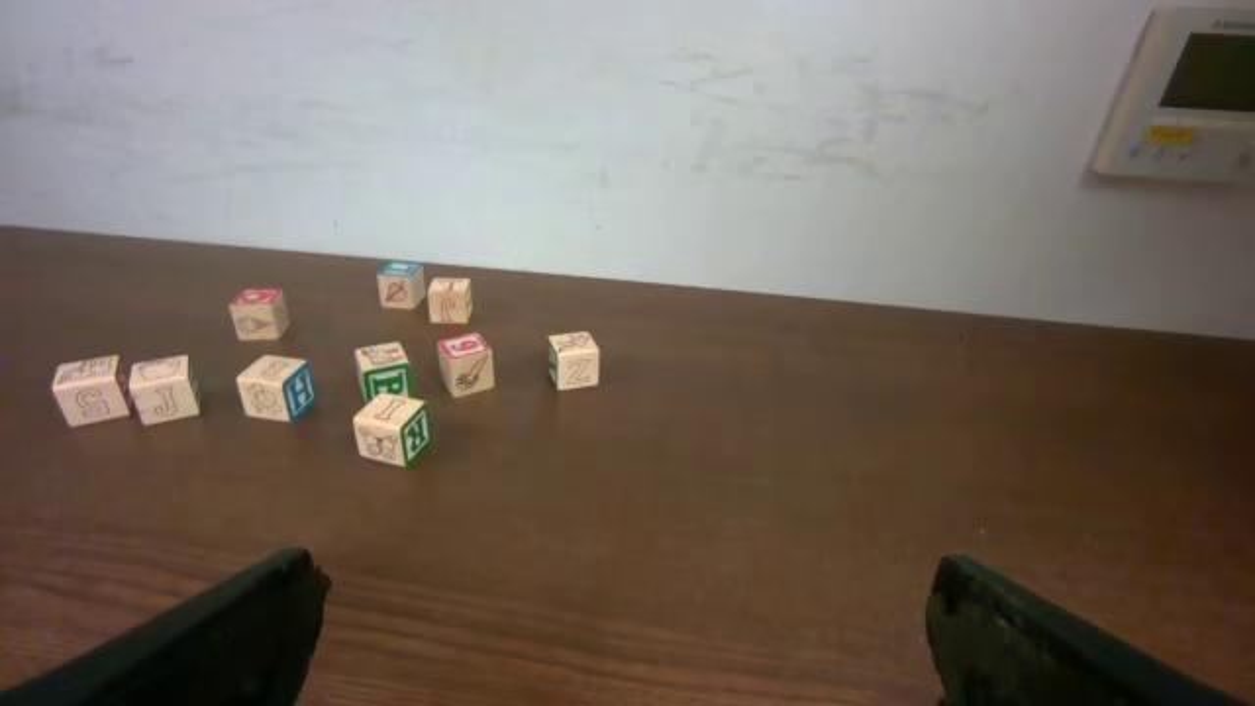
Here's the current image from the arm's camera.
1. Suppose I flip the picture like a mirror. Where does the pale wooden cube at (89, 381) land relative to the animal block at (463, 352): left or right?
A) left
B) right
B
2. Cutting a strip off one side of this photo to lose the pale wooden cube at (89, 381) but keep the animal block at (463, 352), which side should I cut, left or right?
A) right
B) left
B
